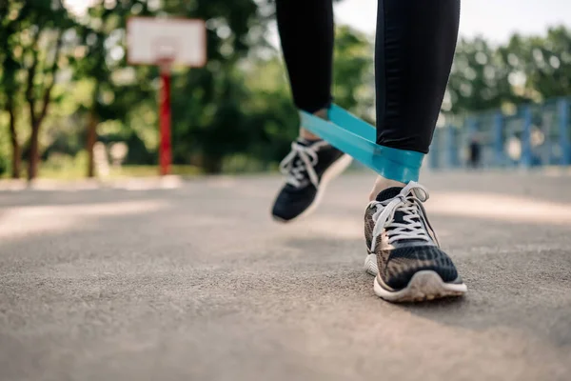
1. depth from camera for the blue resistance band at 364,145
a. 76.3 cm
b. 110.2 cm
b
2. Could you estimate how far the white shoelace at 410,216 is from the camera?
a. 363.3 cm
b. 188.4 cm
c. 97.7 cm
c
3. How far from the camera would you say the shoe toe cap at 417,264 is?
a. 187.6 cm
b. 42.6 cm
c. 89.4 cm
c
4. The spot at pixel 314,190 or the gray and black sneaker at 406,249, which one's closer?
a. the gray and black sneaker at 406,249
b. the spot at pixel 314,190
a
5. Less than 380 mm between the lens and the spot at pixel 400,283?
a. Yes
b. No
b
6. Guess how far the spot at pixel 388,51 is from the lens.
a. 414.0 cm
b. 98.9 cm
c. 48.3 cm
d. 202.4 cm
b
